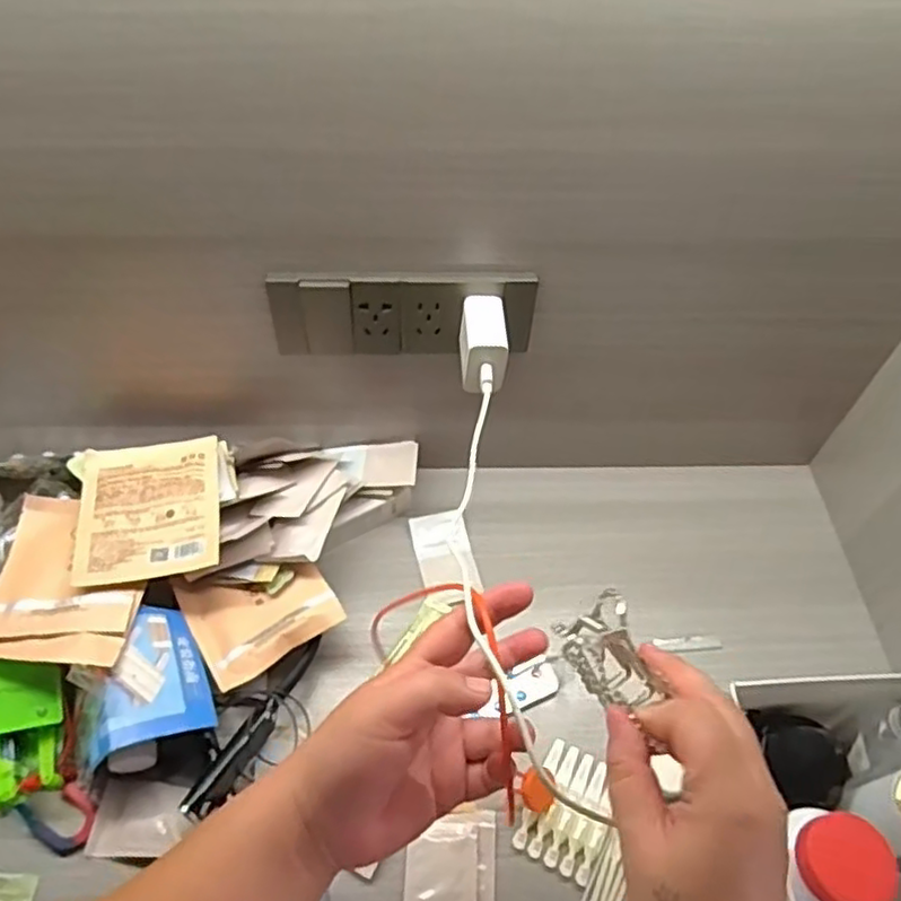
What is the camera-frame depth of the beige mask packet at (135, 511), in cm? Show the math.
Opposite edges: (147, 445), (147, 580)
True size across the line of sight: about 10.7 cm
Size in the image = 580 - 445 = 135 px
Focal length: about 730 px
Depth = focal length * true size / size in the image = 730 * 10.7 / 135 = 57.9 cm
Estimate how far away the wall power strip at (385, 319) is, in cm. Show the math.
Opposite edges: (270, 314), (534, 314)
True size across the line of sight: about 19.8 cm
Size in the image = 534 - 270 = 264 px
Depth = focal length * true size / size in the image = 730 * 19.8 / 264 = 54.8 cm
